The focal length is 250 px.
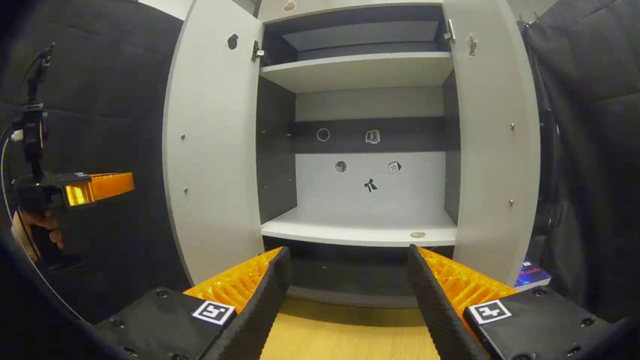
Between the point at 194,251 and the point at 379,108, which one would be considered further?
the point at 379,108

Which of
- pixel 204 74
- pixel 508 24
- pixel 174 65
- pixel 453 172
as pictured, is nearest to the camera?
pixel 508 24

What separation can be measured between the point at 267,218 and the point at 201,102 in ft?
1.334

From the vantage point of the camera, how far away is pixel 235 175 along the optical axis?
512 millimetres

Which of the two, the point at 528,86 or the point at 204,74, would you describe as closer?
the point at 528,86

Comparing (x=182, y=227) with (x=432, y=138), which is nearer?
(x=182, y=227)

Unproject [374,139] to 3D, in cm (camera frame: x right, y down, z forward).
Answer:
(17.9, -15.0, 77.9)

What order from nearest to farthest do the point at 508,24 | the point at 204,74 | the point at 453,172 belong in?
1. the point at 508,24
2. the point at 204,74
3. the point at 453,172

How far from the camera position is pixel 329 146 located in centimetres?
81.8

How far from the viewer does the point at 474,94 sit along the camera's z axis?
330 mm

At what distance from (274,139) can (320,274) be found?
1.544 ft

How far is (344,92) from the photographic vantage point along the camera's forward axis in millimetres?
767

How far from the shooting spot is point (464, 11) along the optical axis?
0.875 ft

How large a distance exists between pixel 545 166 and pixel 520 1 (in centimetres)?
104.1

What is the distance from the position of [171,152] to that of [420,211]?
2.456 ft

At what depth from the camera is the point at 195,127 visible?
1.246 feet

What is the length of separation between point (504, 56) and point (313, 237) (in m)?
0.560

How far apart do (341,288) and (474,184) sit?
1.513 feet

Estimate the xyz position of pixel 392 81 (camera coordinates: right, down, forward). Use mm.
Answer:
(210, -327, 637)

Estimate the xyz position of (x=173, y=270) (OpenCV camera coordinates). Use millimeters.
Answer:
(-823, 589, 1076)

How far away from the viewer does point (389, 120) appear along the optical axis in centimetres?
75.3

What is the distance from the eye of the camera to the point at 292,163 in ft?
2.741

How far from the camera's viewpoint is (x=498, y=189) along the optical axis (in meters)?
0.270
